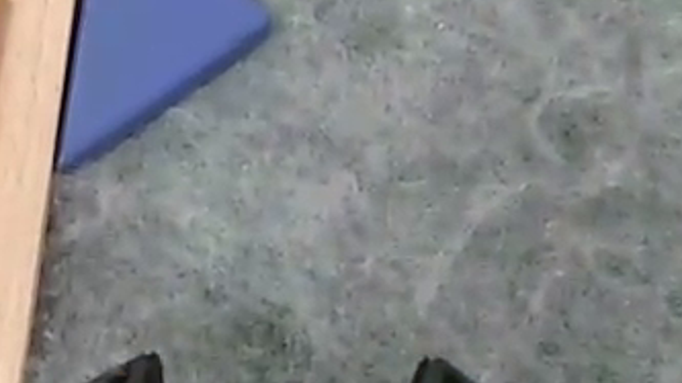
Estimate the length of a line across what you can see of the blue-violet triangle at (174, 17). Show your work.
Real size ~ 3.4 cm
Edges: (83, 2), (267, 33)
Size in pixels = sqrt((267 - 83)**2 + (33 - 2)**2) = 187 px
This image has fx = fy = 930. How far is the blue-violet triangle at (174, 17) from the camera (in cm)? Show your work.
Depth = focal length * real size / size in pixels = 930 * 3.4 / 187 = 16.9 cm
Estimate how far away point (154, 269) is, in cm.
16.7
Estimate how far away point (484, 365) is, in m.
0.170
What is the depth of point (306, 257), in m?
0.170
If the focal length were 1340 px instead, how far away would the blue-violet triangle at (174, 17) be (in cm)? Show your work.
Depth = focal length * real size / size in pixels = 1340 * 3.4 / 187 = 24.4 cm
